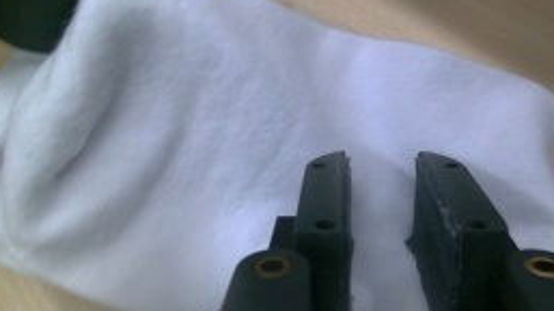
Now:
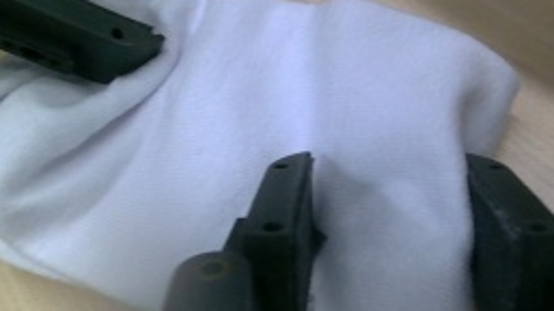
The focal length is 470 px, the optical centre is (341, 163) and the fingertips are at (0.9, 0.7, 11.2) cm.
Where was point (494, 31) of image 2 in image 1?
[462, 21]
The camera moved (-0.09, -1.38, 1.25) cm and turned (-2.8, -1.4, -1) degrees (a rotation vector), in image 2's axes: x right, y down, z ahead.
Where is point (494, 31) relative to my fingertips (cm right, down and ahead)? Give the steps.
In image 1: (462, 21)
Lens distortion: small
With the camera's turn undone = (462, 21) rotated by (2.8, 1.4, 1) degrees = (479, -3)
Shift in y = -3 - 31 = -34 px
Pixels from centre = -3 - 163 = -166 px
Depth = (focal length * move down - pixels from centre * move ahead) / shift = (470 * (-1.38) - (-166) * 1.25) / (-34) = (-648.6 - (-207.5)) / (-34) = -441.1 / (-34) = 13.0 cm
Right of the camera = (x - centre x) * depth / focal length = (494 - 341) * 13.0 / 470 = 4.2 cm
Down from the camera = (y - centre y) * depth / focal length = (31 - 163) * 13.0 / 470 = -3.7 cm
Offset = (right, down, depth) - fingertips = (4.2, -3.7, 13.0) - (0.9, 0.7, 11.2) = (3.3, -4.4, 1.8) cm
Would the fingertips close on that exact spot? no
